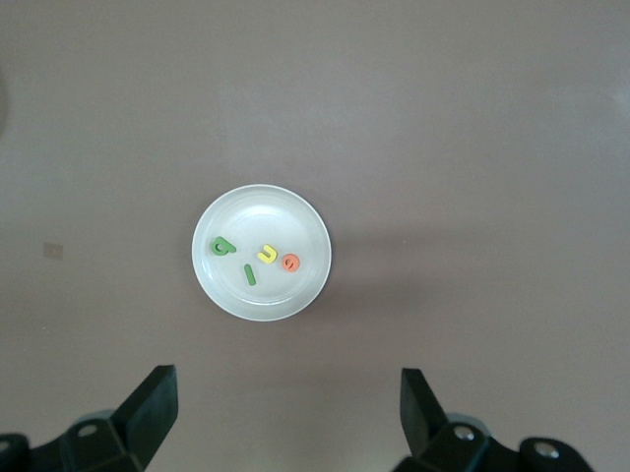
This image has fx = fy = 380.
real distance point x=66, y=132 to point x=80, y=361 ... 35.3 centimetres
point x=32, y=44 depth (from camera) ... 52.6 centimetres
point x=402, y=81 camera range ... 52.3 centimetres
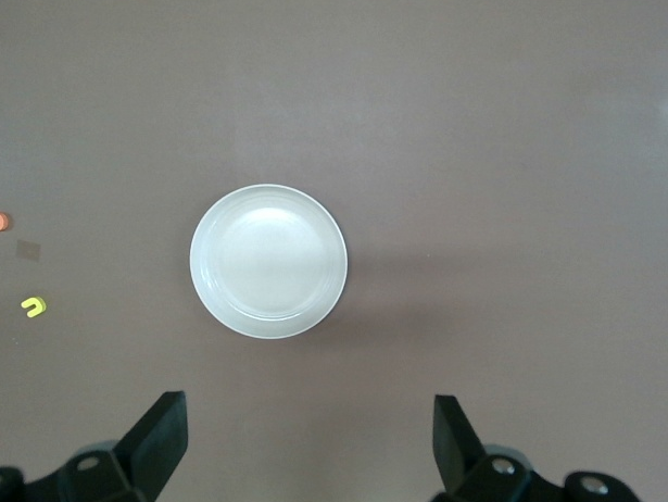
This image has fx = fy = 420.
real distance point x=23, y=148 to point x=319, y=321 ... 43.7 centimetres
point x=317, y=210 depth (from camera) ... 52.9 centimetres
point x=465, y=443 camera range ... 11.5 centimetres
